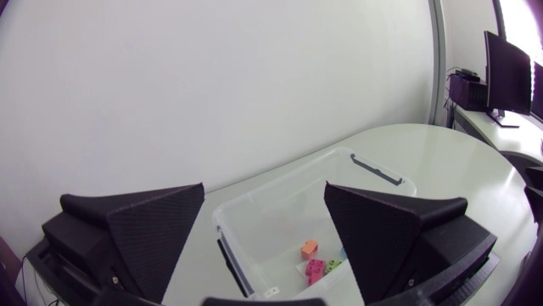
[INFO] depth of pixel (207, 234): 17.1 inches
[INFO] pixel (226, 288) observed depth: 11.6 inches
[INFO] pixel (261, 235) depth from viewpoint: 12.8 inches
